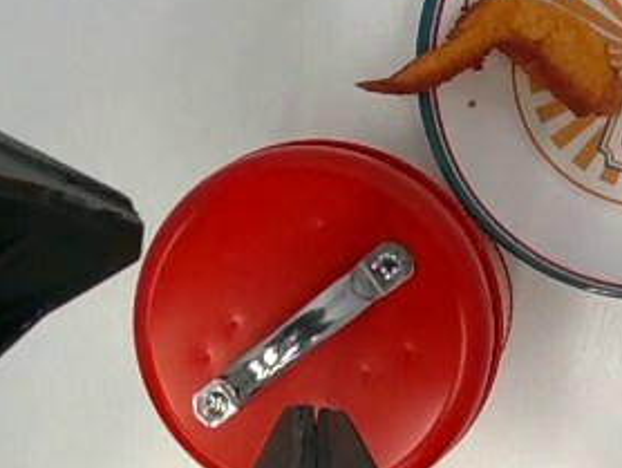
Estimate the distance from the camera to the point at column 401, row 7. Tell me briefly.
It's roughly 40.5 cm from the lens.
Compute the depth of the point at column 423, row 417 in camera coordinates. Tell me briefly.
Approximately 23.6 cm.
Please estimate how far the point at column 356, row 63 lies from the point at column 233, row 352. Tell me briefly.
Around 19.9 cm.
